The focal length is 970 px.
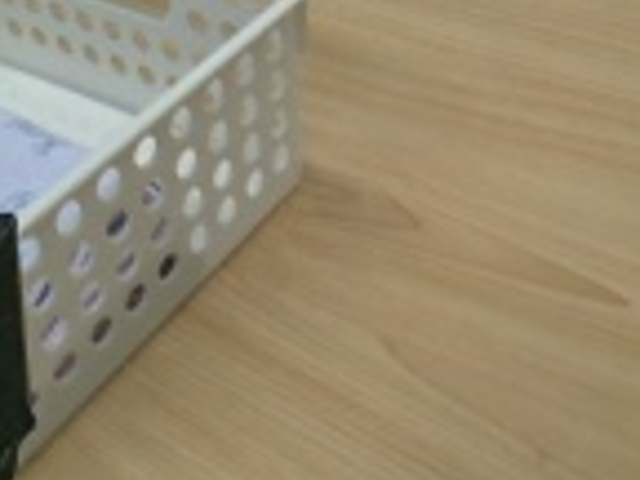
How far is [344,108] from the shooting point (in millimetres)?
377

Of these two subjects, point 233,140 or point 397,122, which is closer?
point 233,140

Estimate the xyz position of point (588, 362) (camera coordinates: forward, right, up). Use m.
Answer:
(0.284, 0.078, -0.035)

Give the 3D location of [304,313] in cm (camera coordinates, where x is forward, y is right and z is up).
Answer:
(30.3, -0.5, -2.3)

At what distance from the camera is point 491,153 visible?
353mm

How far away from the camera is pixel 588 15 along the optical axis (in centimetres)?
41.2

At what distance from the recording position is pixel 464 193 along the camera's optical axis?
0.338m

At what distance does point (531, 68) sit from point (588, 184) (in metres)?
0.072

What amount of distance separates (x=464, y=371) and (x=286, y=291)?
0.063 m

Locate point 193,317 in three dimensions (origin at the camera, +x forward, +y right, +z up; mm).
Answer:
(305, -40, -24)

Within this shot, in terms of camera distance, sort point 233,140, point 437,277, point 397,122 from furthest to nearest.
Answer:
1. point 397,122
2. point 437,277
3. point 233,140

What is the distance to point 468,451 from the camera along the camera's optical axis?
265 mm

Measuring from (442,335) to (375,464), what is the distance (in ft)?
0.161

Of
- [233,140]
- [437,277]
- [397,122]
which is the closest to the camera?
[233,140]

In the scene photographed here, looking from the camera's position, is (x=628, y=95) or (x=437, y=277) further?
(x=628, y=95)

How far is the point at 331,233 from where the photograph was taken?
0.328 meters

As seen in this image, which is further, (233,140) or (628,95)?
(628,95)

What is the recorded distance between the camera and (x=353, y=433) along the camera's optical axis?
271mm

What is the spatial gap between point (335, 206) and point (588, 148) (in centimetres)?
9.5

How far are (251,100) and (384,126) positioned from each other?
0.291 feet

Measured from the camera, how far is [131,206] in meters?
0.259

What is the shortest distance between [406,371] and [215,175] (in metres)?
0.081

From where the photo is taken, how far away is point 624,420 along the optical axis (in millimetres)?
269
